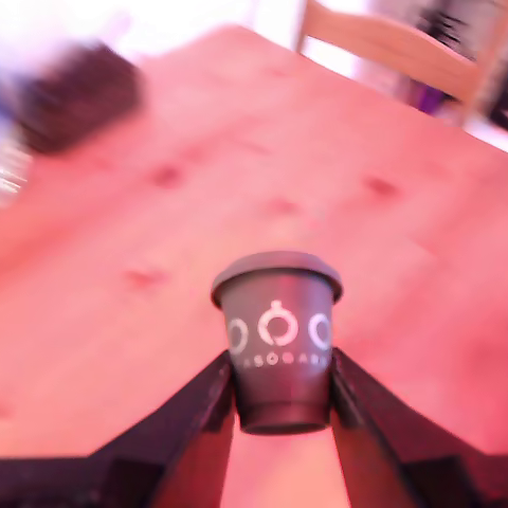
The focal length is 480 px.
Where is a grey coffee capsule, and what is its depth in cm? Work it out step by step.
Location: (274, 296)
Edges: (276, 252), (276, 433)
Size in the image = 433 - 252 = 181 px
Actual size ≈ 4.0 cm
Distance = focal length × actual size / size in the image = 480 × 4.0 / 181 = 10.6 cm
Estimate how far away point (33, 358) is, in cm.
37.5
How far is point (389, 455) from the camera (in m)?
0.079
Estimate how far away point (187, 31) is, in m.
0.733
